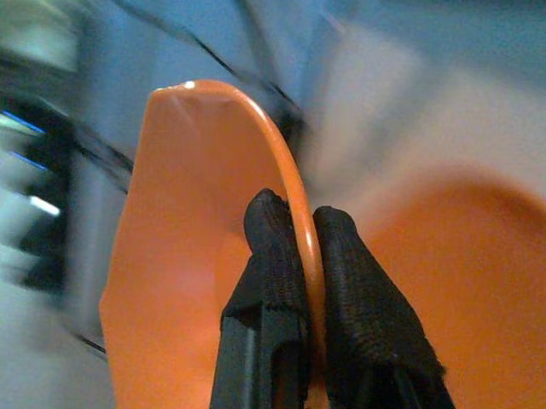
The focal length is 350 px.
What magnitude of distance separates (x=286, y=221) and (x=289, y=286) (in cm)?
2.2

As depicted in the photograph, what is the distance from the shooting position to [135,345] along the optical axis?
8.44 inches

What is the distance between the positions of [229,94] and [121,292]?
17.0 centimetres

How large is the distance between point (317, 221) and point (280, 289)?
2.7 centimetres

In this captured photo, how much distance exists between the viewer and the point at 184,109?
0.152 m

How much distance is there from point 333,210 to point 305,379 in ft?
0.132

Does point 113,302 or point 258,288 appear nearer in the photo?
point 258,288

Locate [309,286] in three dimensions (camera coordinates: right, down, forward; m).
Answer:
(0.007, 0.016, 0.069)

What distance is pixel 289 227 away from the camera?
0.262ft

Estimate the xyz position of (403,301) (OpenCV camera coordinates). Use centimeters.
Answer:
(2.4, 1.7, 6.5)

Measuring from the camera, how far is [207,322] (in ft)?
0.675

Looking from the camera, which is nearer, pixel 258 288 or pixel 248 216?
pixel 258 288

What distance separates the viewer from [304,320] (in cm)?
6.0

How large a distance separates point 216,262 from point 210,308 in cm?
2.8

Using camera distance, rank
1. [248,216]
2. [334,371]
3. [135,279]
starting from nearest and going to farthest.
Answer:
[334,371], [248,216], [135,279]

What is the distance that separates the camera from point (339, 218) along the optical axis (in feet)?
0.267

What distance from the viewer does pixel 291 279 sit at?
0.065 meters

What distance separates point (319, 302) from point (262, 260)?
14 millimetres

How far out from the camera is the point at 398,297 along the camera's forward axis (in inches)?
2.54

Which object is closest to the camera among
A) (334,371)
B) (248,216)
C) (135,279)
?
(334,371)

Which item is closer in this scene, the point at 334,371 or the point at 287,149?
the point at 334,371

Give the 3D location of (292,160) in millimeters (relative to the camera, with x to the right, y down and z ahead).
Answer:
(4, -12, 88)

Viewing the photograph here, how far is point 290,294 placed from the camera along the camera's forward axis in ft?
0.202
